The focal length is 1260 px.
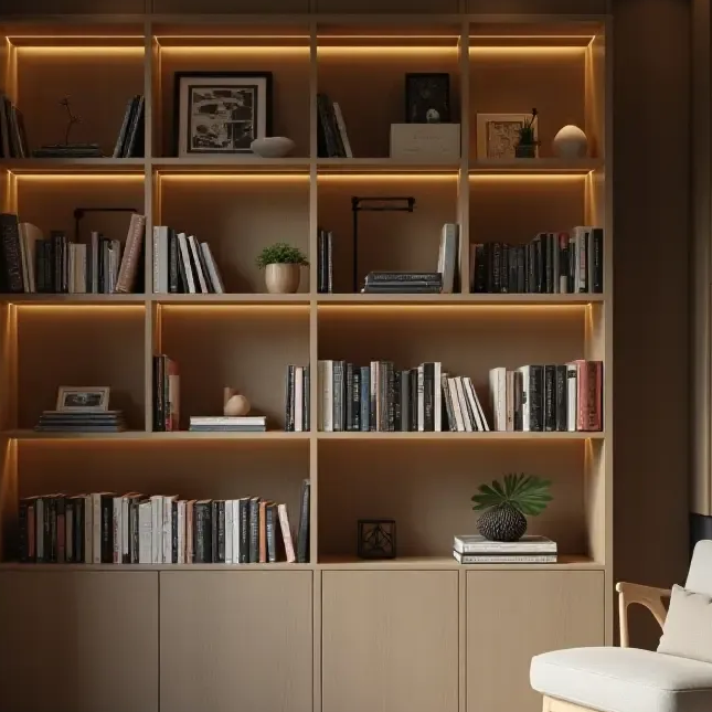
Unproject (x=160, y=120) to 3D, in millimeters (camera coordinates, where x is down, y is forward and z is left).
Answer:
(-988, 5290, 822)

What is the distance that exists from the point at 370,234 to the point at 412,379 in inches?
27.5

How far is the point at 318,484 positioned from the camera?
206 inches

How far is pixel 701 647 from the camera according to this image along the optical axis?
419 cm

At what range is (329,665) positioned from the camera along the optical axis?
4969 mm

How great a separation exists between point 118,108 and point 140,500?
168 cm

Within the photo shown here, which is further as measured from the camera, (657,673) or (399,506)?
(399,506)

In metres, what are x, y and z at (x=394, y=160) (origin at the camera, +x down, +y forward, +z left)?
(-0.79, 5.09, -0.15)

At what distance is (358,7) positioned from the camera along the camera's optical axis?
202 inches

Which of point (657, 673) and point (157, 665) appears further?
point (157, 665)

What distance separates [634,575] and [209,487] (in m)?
1.83

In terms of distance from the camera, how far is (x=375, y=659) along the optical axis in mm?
4974

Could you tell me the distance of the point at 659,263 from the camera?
537cm

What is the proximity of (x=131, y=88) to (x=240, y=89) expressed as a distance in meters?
0.49

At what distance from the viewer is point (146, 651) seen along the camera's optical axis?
4956 mm

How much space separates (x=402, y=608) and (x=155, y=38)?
2.52m

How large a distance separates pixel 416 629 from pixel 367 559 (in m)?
0.37

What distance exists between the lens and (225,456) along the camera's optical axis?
17.5 ft

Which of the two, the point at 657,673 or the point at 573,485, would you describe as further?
the point at 573,485

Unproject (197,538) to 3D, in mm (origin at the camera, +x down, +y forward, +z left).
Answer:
(725, 4999, 633)

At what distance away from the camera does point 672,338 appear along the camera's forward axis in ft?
17.6
